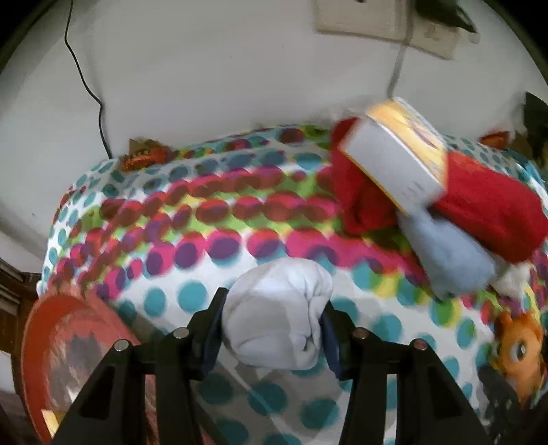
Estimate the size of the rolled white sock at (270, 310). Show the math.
Actual span ~ 4.4 cm
Edges: (224, 303), (319, 319)
Span in the image = sqrt((319 - 224)**2 + (319 - 303)**2) = 96 px
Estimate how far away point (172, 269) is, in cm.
14.9
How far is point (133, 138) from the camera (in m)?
0.209
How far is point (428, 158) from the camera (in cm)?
7.0
